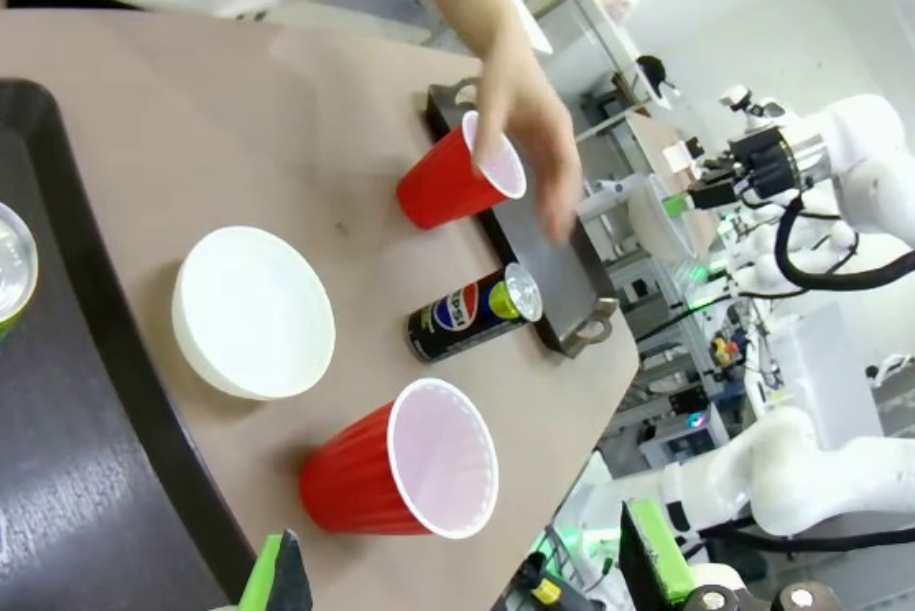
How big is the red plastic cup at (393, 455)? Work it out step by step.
Real size ≈ 11.7 cm
Edges: (316, 451), (496, 462)
Apparent size = √((496 − 316)² + (462 − 451)²) = 180 px
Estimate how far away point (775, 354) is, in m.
2.394
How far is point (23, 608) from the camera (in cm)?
21.5
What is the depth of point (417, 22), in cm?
293.0
